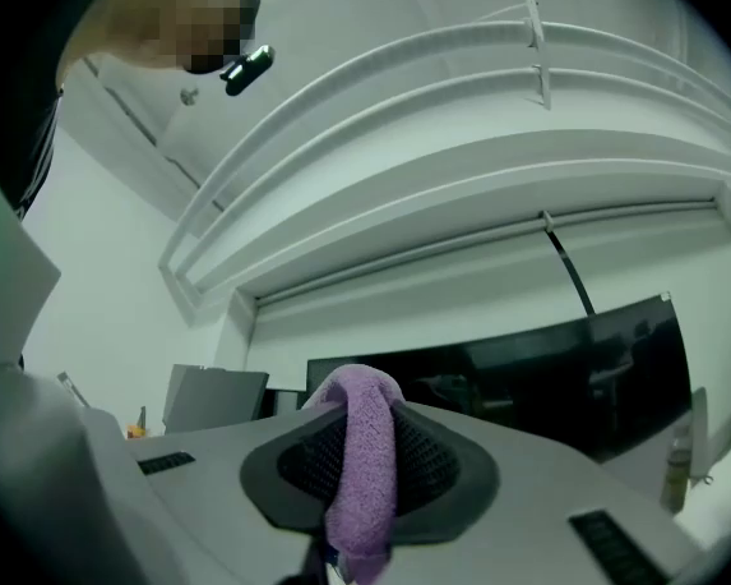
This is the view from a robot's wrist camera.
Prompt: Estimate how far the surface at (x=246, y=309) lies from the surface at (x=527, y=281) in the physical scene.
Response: ~163.3 centimeters

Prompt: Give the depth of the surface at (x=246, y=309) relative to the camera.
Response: ~128.7 centimeters

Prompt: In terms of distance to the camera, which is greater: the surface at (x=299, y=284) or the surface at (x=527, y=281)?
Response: the surface at (x=299, y=284)

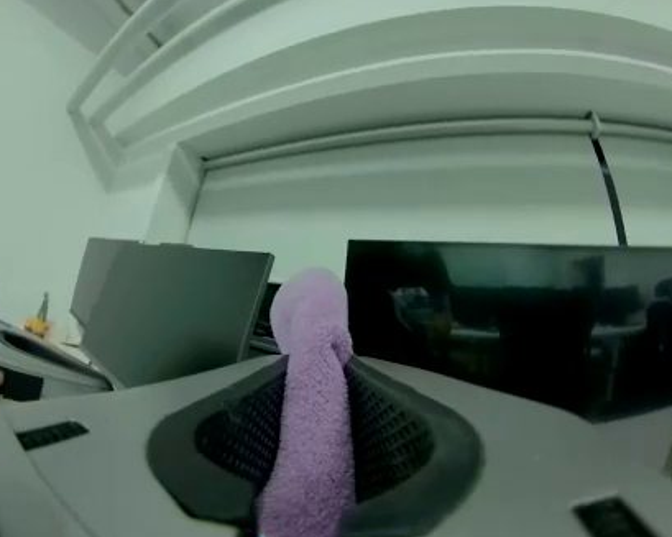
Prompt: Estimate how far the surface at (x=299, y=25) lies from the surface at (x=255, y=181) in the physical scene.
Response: ~72.1 centimeters

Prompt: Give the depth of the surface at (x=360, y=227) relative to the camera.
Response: ~84.8 centimeters

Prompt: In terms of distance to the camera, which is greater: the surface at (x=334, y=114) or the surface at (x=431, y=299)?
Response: the surface at (x=334, y=114)

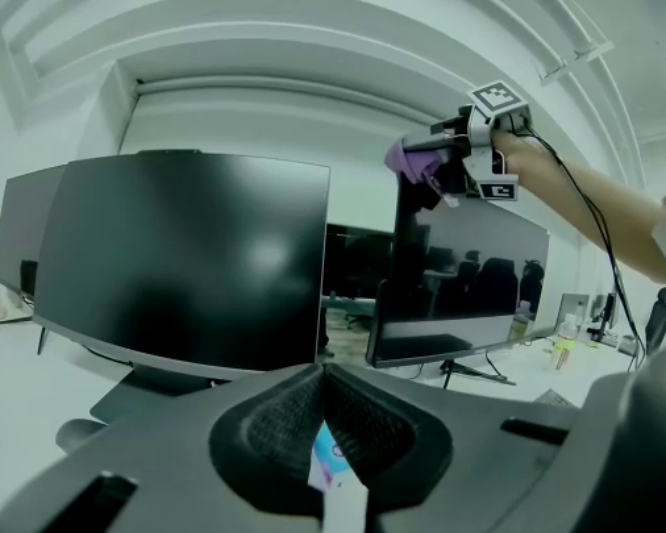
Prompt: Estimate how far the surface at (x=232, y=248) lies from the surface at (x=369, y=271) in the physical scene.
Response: ~62.0 centimeters

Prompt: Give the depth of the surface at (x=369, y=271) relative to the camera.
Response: ~80.2 centimeters

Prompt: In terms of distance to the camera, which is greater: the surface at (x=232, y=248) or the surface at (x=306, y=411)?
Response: the surface at (x=232, y=248)

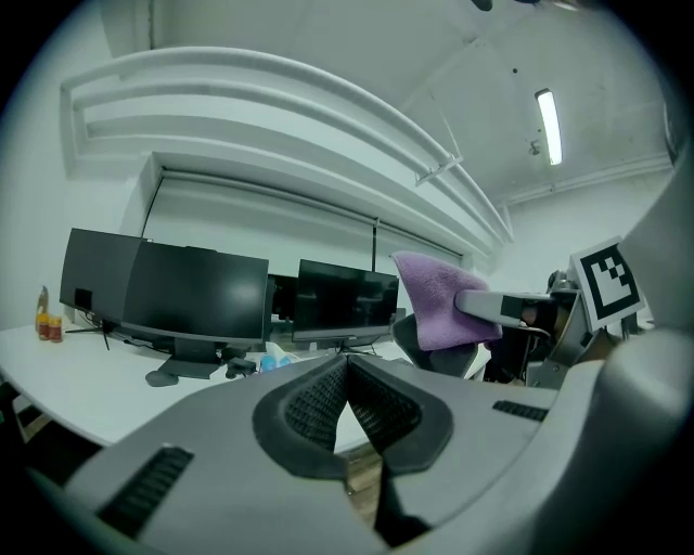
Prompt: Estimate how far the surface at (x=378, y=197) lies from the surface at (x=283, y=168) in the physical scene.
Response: ~78.2 centimeters

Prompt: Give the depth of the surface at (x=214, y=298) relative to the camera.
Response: ~50.6 centimeters

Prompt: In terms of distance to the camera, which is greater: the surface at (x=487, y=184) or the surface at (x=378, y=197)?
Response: the surface at (x=487, y=184)

